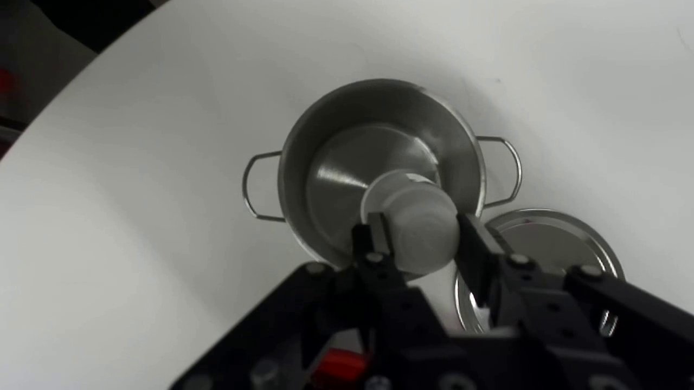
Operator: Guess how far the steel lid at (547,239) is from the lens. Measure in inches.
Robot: The distance between the lens and the steel lid at (547,239) is 9 inches.
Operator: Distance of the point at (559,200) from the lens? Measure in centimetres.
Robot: The range from the camera to the point at (559,200) is 24 centimetres.
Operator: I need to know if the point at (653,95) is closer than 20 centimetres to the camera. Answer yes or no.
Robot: no
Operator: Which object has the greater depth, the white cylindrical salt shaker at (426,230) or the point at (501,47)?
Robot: In this photo, of the white cylindrical salt shaker at (426,230) and the point at (501,47), the more distant one is the point at (501,47).
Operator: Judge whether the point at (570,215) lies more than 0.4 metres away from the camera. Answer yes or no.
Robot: no
